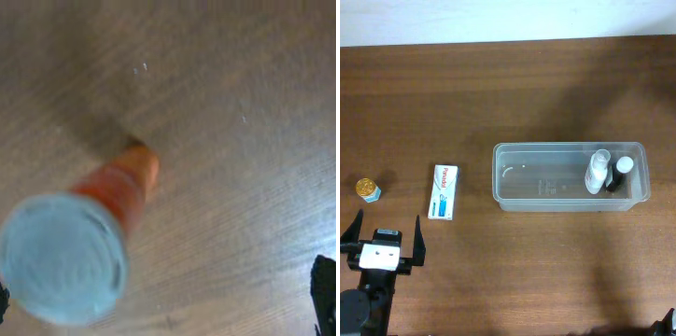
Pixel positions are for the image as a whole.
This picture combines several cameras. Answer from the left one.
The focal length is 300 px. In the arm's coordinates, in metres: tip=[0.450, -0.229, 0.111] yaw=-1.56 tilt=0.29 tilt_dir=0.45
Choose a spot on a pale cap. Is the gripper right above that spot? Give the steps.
Pale cap: pixel (65, 255)
Spot straight below the gripper: (165, 190)
Gap right in the picture ~ -0.016 m
Gap up in the picture ~ 0.015 m, ignoring height (the point only appears below the landing spot because of the viewpoint)
Picture right, in the arm's axes = (cos(yaw), sin(yaw)) = (cos(-1.56), sin(-1.56)) = (0.011, -1.000)
Picture up, in the arm's axes = (-sin(yaw), cos(yaw)) = (1.000, 0.011)
Move = gap right * picture right + gap up * picture up = -0.016 * (0.011, -1.000) + 0.015 * (1.000, 0.011) = (0.015, 0.016) m
Goal = tip + move = (0.450, -0.229) + (0.015, 0.016) = (0.465, -0.213) m
Distance to move = sqrt(0.015**2 + 0.016**2) = 0.022 m
Lined up (within 0.02 m)? 0.022 >= 0.02, so no
